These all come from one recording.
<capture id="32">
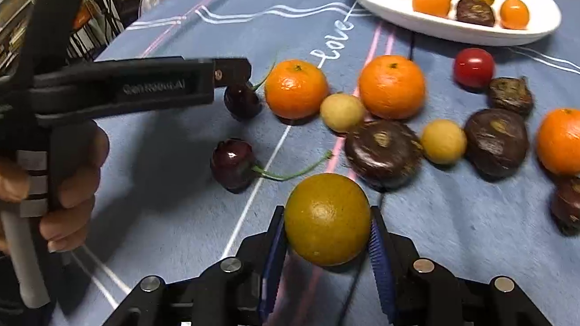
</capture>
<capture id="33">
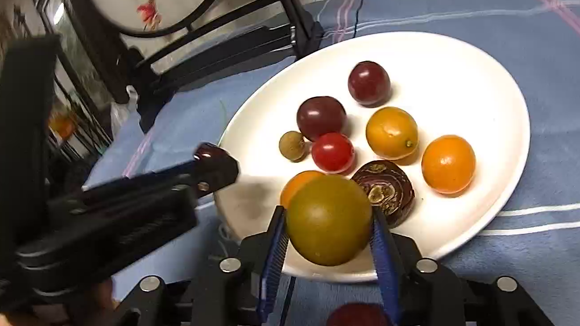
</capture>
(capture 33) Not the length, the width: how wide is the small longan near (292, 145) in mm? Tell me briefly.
Maybe 23 millimetres.

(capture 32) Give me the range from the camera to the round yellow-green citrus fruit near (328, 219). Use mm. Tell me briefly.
Its depth is about 99 millimetres.

